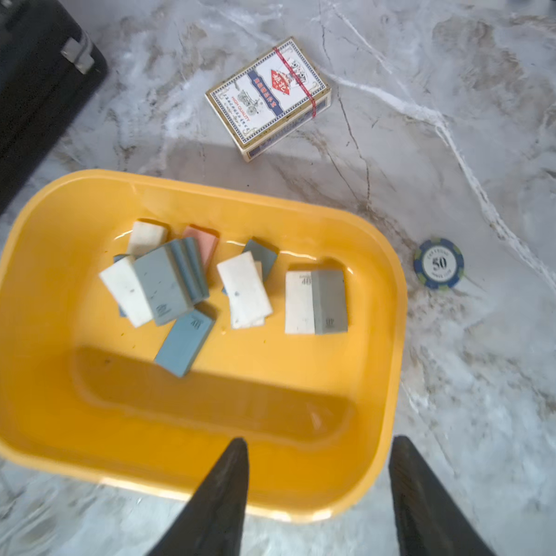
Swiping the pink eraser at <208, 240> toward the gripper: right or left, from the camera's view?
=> Right.
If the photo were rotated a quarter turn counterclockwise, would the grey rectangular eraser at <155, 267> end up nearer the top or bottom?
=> Bottom.
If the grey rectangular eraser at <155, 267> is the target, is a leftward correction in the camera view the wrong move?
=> No.
